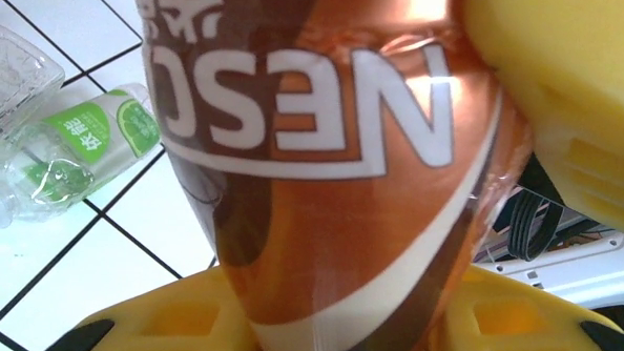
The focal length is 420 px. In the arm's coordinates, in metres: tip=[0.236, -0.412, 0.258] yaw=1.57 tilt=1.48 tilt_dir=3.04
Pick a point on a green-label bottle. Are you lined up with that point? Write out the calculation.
Green-label bottle: at (79, 149)
Where the gripper would land if lowered vertically: below the picture
Offset right in the picture ≈ -0.054 m
Offset up in the picture ≈ 0.158 m
Picture right, in the arm's axes = (cos(yaw), sin(yaw)) = (cos(1.57), sin(1.57)) = (0.001, 1.000)
Picture up, in the arm's axes = (-sin(yaw), cos(yaw)) = (-1.000, 0.001)
Move = offset right · picture right + offset up · picture up = -0.054 · (0.001, 1.000) + 0.158 · (-1.000, 0.001) = (-0.158, -0.054) m
Target = tip + move = (0.236, -0.412) + (-0.158, -0.054) = (0.078, -0.466) m
Length of the move = √((-0.158)² + (-0.054)²) = 0.167 m
Lined up (within 0.02 m)? 0.167 ≥ 0.02, so no
